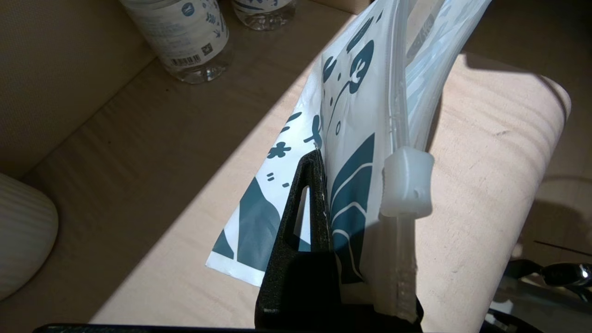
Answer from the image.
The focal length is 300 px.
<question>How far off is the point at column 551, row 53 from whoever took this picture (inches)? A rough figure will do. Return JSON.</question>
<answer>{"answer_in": 48}</answer>
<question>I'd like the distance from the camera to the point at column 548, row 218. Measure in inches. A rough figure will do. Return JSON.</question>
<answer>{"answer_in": 37}</answer>
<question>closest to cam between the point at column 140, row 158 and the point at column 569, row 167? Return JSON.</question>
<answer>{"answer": "point at column 140, row 158"}</answer>
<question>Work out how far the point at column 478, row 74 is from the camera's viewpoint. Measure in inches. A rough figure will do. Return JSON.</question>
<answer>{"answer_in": 10}</answer>
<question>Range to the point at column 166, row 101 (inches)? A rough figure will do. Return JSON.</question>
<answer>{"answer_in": 11}</answer>
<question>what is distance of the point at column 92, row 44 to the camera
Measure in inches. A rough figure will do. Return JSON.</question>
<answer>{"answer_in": 10}</answer>
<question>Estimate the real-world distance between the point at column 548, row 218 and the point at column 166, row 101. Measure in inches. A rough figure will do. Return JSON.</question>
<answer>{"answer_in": 45}</answer>
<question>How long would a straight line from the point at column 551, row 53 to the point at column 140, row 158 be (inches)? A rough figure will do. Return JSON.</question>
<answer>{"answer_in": 63}</answer>
